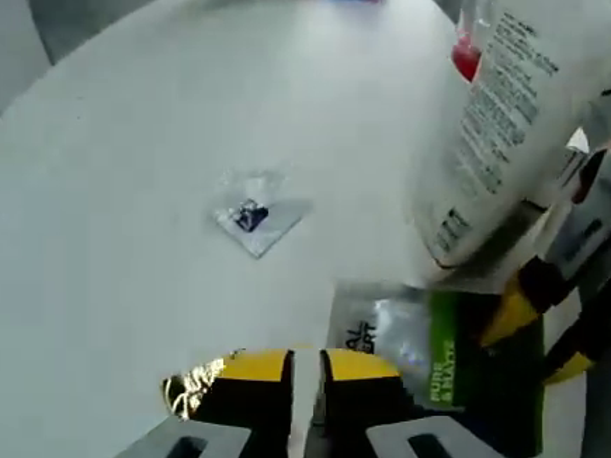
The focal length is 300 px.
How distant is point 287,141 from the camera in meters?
0.262

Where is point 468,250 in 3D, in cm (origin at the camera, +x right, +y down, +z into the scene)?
(8.2, 1.1, 13.3)

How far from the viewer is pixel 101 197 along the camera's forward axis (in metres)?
0.237

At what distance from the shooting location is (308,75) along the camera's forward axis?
334 mm

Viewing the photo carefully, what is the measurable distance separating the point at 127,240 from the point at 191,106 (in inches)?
7.23

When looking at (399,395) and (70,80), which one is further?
(70,80)

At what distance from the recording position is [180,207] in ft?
0.739

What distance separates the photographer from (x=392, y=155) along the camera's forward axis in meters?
0.249

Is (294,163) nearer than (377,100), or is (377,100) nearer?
(294,163)

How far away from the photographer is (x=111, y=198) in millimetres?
235

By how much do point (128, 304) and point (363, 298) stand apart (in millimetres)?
162

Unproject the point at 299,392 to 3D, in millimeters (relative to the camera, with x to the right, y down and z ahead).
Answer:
(-3, 92, 150)

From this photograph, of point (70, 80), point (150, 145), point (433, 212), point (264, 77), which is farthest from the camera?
point (70, 80)

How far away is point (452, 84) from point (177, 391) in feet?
0.744

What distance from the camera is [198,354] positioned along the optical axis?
0.533 feet

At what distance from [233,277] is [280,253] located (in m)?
0.035

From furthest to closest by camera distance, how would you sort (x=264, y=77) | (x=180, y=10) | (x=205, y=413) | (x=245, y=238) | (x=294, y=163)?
(x=180, y=10) → (x=264, y=77) → (x=294, y=163) → (x=245, y=238) → (x=205, y=413)

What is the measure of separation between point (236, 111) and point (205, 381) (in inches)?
10.20

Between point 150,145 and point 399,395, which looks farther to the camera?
point 150,145

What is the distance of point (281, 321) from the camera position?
0.174m

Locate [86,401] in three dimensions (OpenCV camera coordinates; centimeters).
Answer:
(-15.0, 12.0, 13.7)

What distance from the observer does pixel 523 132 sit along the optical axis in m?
0.077

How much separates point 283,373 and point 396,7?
2.571ft
